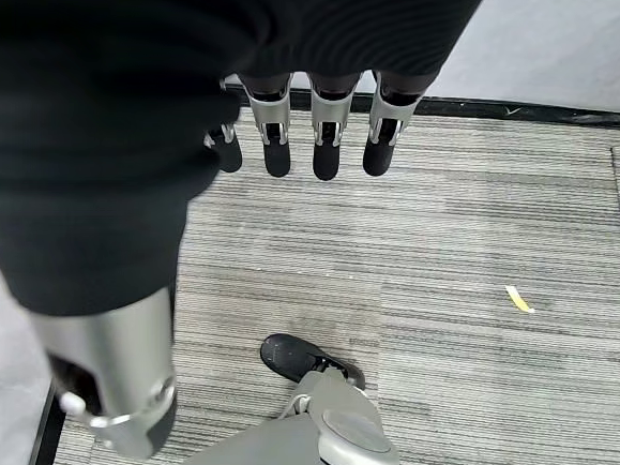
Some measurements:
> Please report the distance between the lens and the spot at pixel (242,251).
~0.666 m
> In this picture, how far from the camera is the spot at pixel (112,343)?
~0.061 m
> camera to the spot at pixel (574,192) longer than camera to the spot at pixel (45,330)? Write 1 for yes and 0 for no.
1
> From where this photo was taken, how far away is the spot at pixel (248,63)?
~0.073 m
